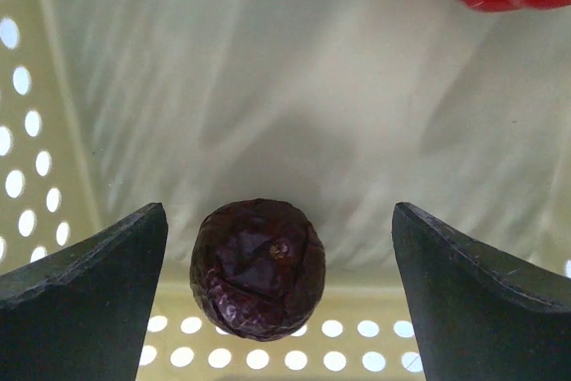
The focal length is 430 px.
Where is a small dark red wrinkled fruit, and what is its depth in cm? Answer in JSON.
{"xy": [258, 269], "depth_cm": 14.4}
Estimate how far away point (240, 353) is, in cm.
16.6
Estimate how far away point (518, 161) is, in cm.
16.3
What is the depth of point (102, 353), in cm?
9.5
